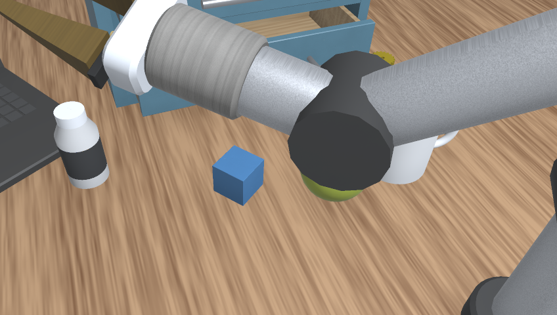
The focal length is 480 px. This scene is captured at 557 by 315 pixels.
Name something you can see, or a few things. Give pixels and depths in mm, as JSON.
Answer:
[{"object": "block", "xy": [238, 174], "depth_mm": 514}, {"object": "bottle", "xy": [80, 146], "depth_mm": 500}]

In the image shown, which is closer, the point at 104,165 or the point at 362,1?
the point at 104,165

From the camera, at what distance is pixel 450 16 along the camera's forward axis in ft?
2.94

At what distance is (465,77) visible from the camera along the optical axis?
0.26 m

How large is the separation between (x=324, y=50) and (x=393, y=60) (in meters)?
0.13

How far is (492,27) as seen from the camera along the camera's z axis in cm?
87.3

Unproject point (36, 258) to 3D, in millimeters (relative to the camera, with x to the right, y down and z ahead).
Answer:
(-240, 100, 474)

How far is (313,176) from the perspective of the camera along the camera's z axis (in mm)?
313

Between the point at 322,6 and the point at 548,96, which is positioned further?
the point at 322,6

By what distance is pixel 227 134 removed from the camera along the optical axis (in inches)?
24.47

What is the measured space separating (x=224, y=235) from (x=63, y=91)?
0.34 meters

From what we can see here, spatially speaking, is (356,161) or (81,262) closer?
(356,161)

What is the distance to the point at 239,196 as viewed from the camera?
0.53 metres

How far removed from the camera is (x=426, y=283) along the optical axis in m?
0.48

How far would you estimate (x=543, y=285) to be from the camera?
355 millimetres

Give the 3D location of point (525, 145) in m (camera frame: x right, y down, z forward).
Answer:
(0.331, -0.016, 0.639)

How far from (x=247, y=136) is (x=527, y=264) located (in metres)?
0.36

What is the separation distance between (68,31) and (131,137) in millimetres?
301
